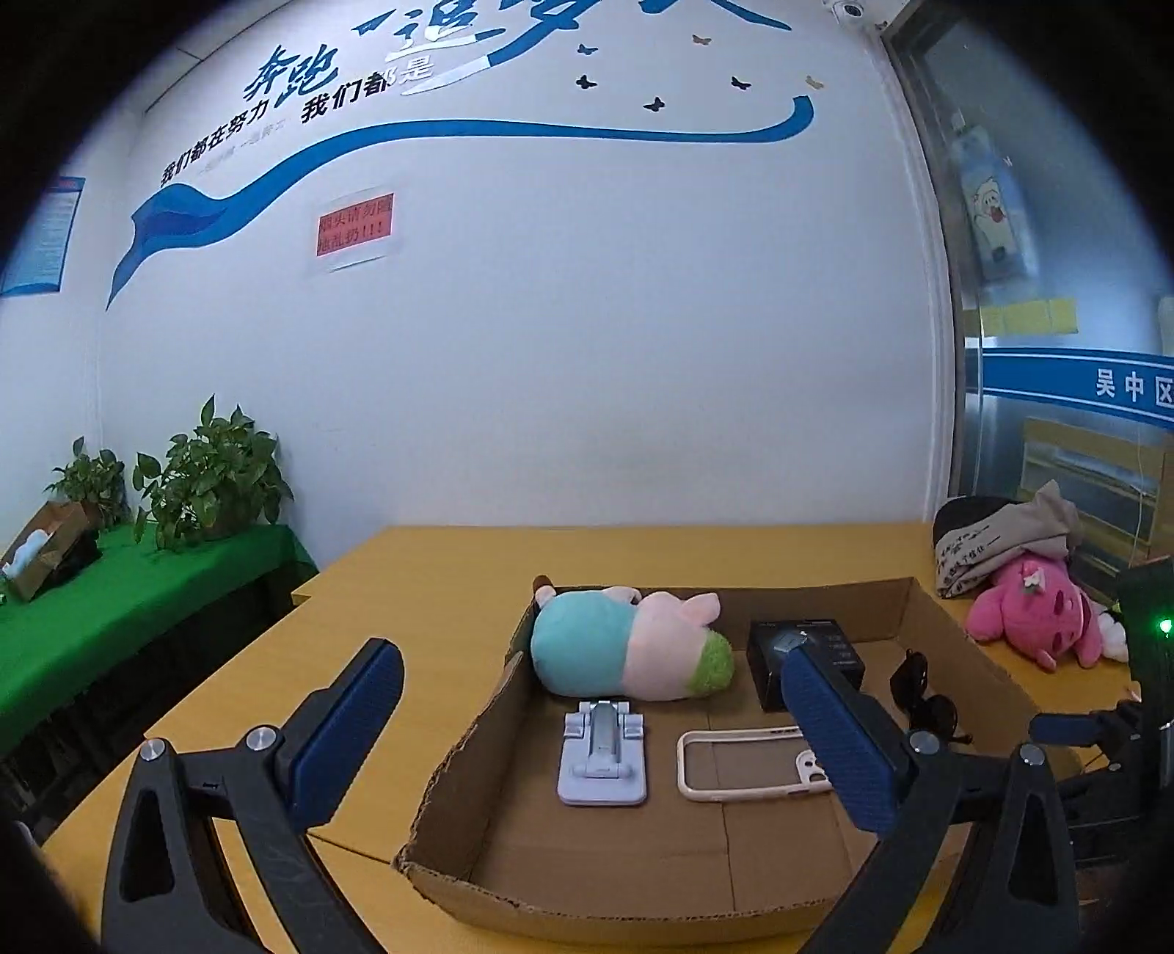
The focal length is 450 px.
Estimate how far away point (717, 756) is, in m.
0.32
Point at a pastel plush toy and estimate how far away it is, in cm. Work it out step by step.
Pixel: (596, 643)
Opposite edges: (531, 638), (731, 650)
Span in the image = √((731 − 531)² + (650 − 638)²) = 200 px
Actual span ≈ 17.6 cm
Depth = focal length × actual span ÷ span in the image = 450 × 17.6 ÷ 200 = 39.6 cm
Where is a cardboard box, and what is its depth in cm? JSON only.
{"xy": [674, 869], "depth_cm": 21.9}
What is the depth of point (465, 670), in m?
0.47
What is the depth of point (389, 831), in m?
0.25
